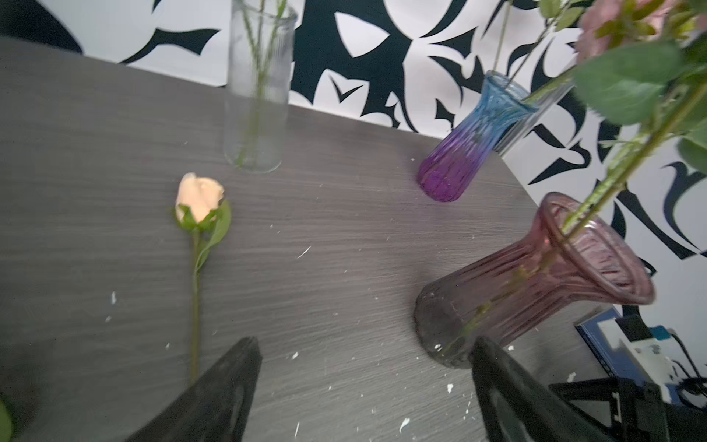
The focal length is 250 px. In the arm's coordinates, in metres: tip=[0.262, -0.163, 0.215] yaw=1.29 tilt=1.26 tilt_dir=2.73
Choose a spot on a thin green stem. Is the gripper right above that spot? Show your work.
Thin green stem: at (196, 295)
Spot straight below the gripper: (278, 423)
Gap right in the picture ~ -0.104 m
Gap up in the picture ~ 0.094 m
Picture right, in the arm's axes = (cos(yaw), sin(yaw)) = (cos(1.29), sin(1.29)) = (0.277, 0.961)
Picture up, in the arm's axes = (-sin(yaw), cos(yaw)) = (-0.961, 0.277)
Move = gap right * picture right + gap up * picture up = -0.104 * (0.277, 0.961) + 0.094 * (-0.961, 0.277) = (-0.119, -0.074) m
New position = tip + move = (0.262, -0.163) + (-0.119, -0.074) = (0.143, -0.237) m
Distance to move = sqrt((-0.119)**2 + (-0.074)**2) = 0.140 m
Lined up (within 0.02 m)? 0.140 >= 0.02, so no
